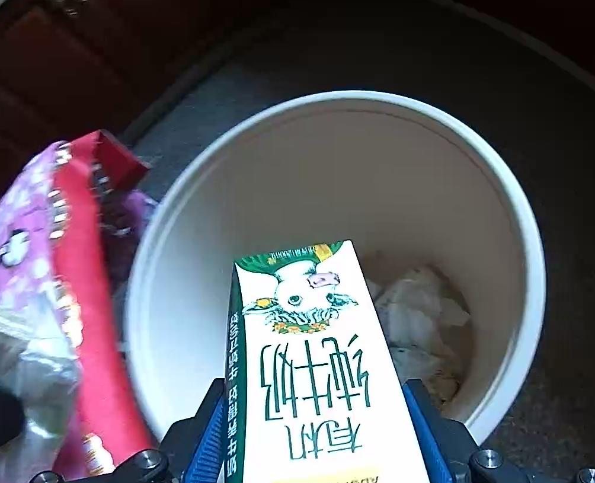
closest between the spot at x=432, y=37 and the spot at x=410, y=253: the spot at x=410, y=253
estimated depth of the spot at x=518, y=165: 0.629 m
the spot at x=368, y=346 range from camera: 0.100 m
the spot at x=396, y=207 depth from viewpoint: 0.335 m
